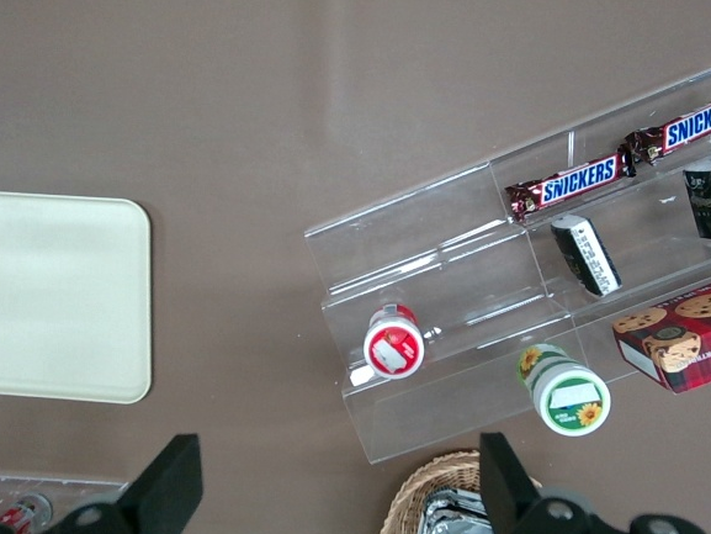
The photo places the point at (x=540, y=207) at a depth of 0.490 meters.
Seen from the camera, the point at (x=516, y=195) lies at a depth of 0.488 meters.
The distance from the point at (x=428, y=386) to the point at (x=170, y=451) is 0.463 meters.
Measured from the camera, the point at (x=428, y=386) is 0.565 meters away.
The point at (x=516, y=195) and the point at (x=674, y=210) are 0.206 meters apart.
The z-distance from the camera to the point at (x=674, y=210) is 0.542 meters.
